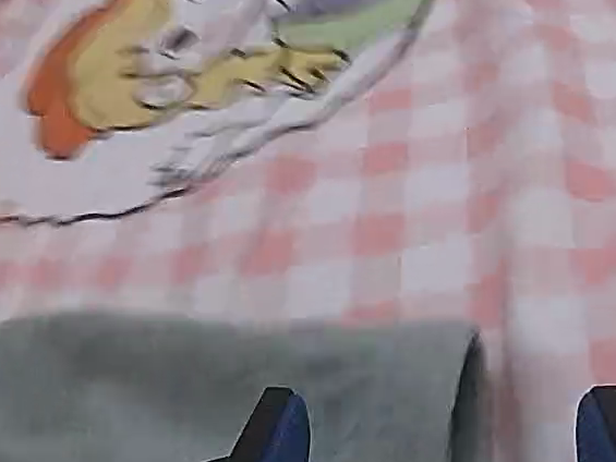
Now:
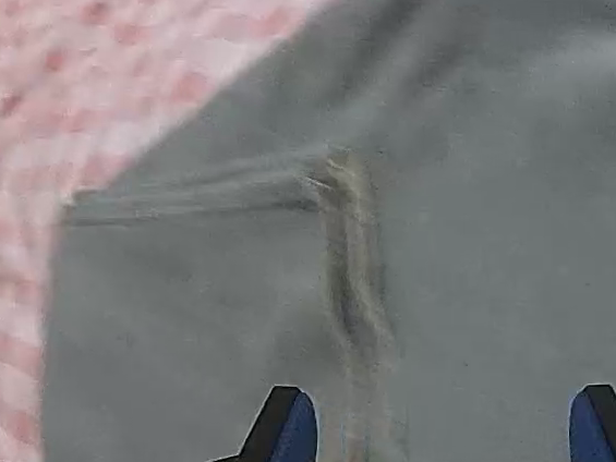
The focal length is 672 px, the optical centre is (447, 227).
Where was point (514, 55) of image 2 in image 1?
out of view
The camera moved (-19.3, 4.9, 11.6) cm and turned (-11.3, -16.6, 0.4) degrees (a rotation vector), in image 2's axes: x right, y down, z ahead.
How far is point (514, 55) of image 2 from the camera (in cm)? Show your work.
Match in image 1: out of view, so can't triangulate
Depth by eye ≈ 16.1 cm
